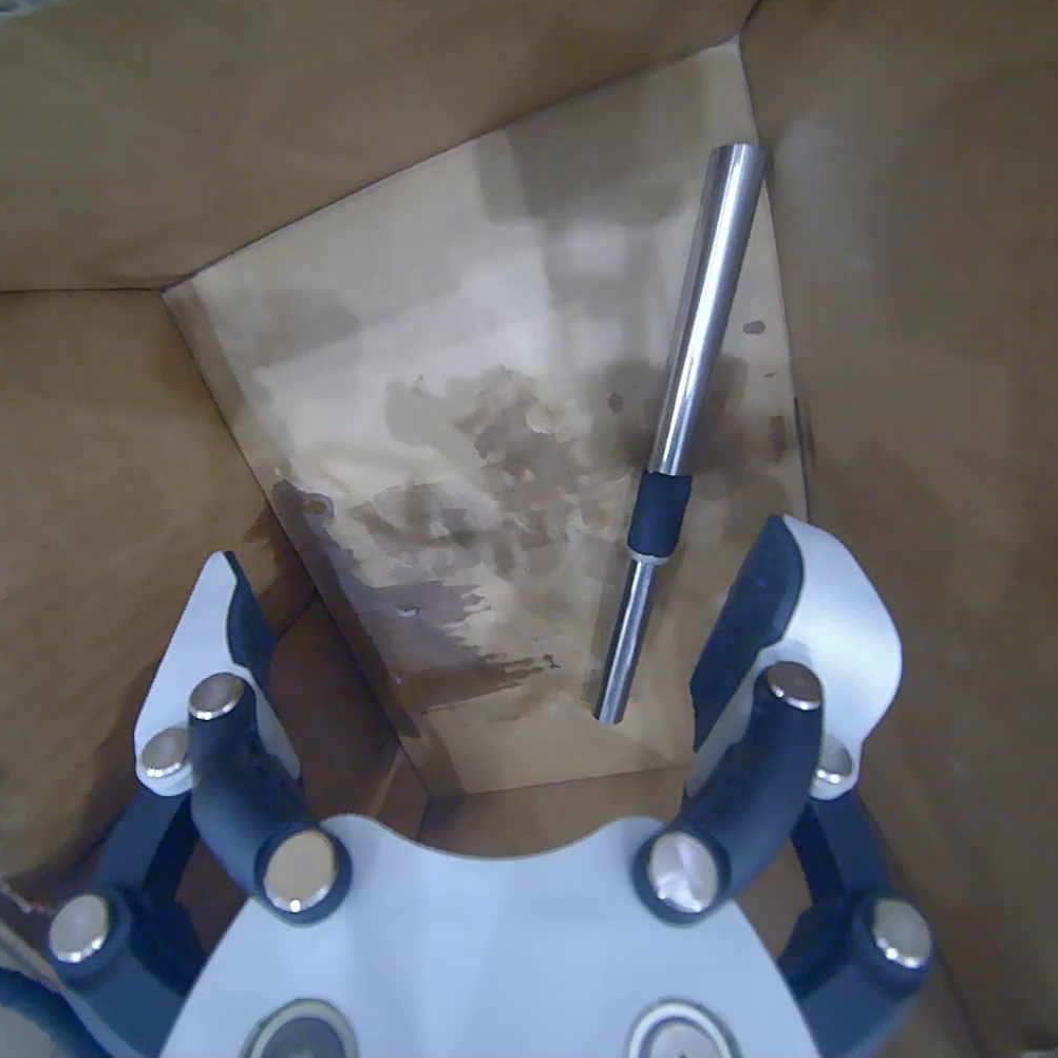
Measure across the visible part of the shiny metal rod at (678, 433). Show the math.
Real size ~ 22.8 cm
Endpoints: (615, 723), (742, 142)
Size in the image = sqrt((742 - 615)**2 + (723 - 142)**2) = 595 px
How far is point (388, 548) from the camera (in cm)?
22.9
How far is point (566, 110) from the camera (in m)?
0.157
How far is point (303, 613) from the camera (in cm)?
23.4
